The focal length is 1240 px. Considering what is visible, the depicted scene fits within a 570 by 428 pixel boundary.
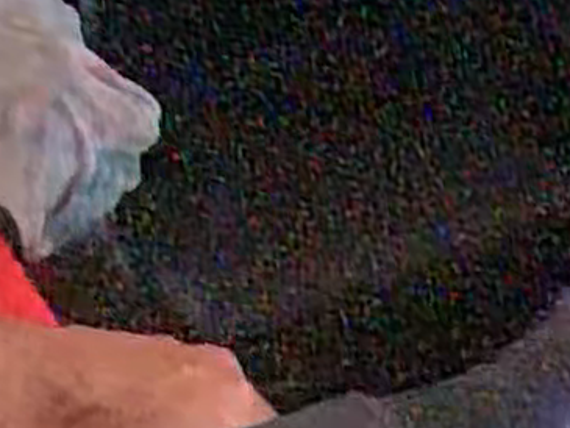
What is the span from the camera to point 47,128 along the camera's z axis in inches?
21.04

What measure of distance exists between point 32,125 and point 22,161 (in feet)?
0.055

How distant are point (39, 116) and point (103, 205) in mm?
49

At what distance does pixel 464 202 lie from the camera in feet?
2.419

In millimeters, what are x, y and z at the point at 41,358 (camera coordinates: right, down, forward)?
(-85, 50, 446)

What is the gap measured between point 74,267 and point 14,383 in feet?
0.366

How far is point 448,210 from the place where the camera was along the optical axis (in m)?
0.750

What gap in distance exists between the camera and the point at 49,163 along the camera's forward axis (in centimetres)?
53.2

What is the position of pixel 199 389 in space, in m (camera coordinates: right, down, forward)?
(-0.031, 0.063, 0.457)

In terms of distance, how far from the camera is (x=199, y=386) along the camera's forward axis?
0.457 meters

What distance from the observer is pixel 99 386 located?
17.60 inches

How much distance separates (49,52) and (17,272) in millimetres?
95

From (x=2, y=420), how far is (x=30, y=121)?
0.146 metres

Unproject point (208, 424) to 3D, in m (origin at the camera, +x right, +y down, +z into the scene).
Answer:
(-0.027, 0.074, 0.451)

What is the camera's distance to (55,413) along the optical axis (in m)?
0.439

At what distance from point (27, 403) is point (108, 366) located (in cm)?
3.2

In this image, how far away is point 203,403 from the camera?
453 millimetres

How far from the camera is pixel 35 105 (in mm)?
532
